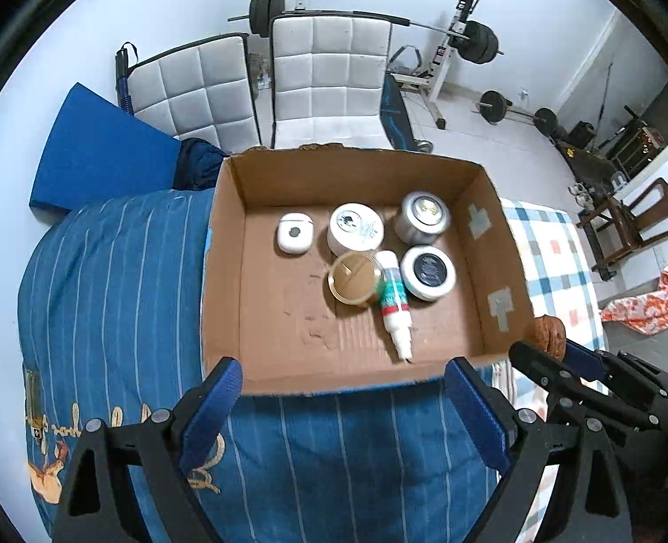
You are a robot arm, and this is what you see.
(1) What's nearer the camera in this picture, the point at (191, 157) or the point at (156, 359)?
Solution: The point at (156, 359)
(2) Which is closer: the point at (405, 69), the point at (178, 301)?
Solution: The point at (178, 301)
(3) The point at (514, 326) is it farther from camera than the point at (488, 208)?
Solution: No
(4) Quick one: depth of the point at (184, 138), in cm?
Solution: 70.4 cm
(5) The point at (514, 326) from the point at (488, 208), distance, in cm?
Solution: 15.8 cm
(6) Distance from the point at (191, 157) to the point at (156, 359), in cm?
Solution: 62.8 cm
